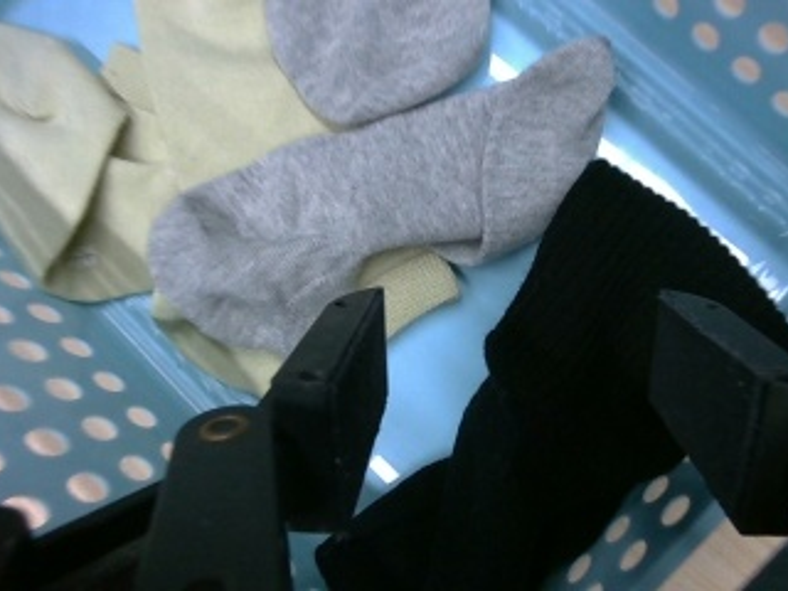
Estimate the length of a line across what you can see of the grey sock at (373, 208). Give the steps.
True size ≈ 13.9 cm
Endpoints: (170, 302), (604, 103)
Size in the image = √((604 − 170)² + (302 − 103)²) = 477 px
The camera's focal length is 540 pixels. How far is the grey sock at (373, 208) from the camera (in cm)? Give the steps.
Depth = focal length × true size ÷ size in the image = 540 × 13.9 ÷ 477 = 15.7 cm
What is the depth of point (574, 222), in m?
0.131
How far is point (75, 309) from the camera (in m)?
0.174
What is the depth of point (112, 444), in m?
0.140
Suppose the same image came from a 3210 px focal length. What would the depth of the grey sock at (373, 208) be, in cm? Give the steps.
Depth = focal length × true size ÷ size in the image = 3210 × 13.9 ÷ 477 = 93.5 cm
